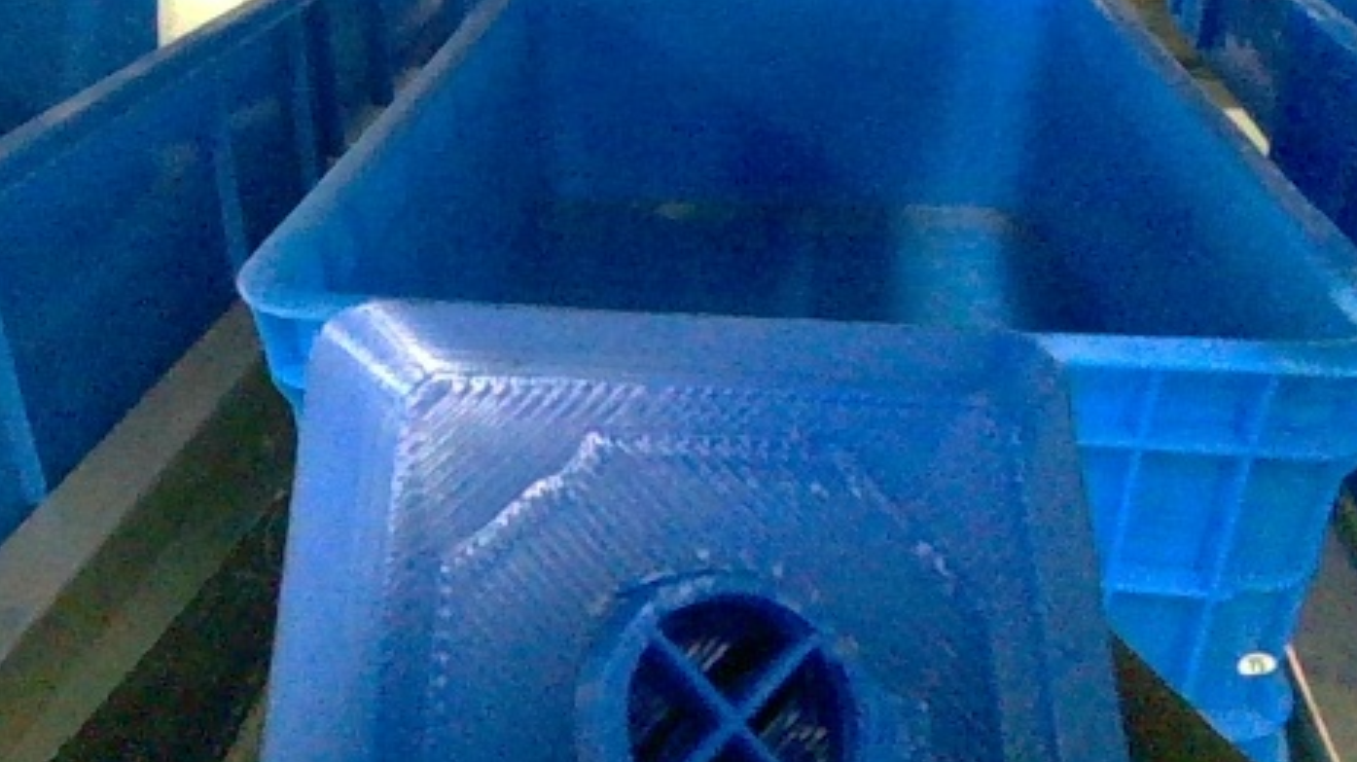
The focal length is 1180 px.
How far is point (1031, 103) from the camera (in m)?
0.67
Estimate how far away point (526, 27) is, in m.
0.70
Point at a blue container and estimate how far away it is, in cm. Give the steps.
Pixel: (696, 599)
Endpoints: (281, 595), (1092, 595)
Size in pixels = 1092 − 281 = 811 px
Physical size ≈ 4.3 cm
Distance = focal length × physical size ÷ size in pixels = 1180 × 4.3 ÷ 811 = 6.3 cm
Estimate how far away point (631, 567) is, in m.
0.06
